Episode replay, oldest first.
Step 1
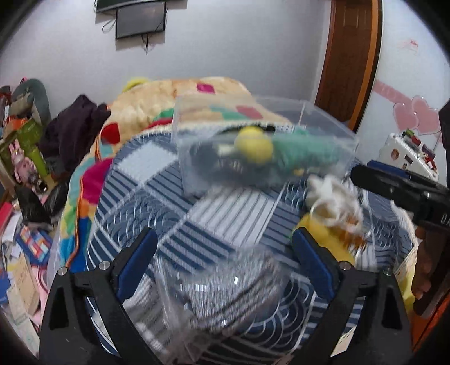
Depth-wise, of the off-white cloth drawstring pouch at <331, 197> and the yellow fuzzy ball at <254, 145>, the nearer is the off-white cloth drawstring pouch.
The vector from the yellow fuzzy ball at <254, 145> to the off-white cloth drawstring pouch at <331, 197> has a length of 8.7 cm.
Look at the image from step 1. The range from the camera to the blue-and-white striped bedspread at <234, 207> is 18.6 cm.
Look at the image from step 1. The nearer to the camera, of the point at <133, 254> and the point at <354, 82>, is the point at <133, 254>.
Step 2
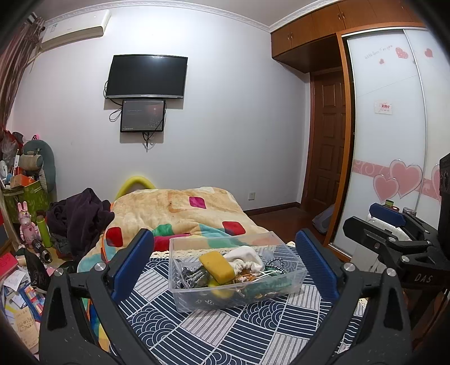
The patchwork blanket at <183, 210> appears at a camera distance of 77.9 cm.
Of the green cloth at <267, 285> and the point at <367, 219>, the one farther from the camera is the point at <367, 219>.
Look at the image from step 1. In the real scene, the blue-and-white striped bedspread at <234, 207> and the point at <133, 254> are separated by 12.5 cm, point to point.
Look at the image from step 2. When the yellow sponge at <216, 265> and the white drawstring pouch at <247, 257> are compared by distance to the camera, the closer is the yellow sponge.
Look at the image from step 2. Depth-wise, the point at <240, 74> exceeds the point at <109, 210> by 89.8 cm.
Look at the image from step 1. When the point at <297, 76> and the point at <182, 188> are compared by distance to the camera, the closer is the point at <182, 188>.
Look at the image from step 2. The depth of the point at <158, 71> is 123.7 cm.
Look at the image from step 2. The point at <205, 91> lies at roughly 153.4 cm from the camera.
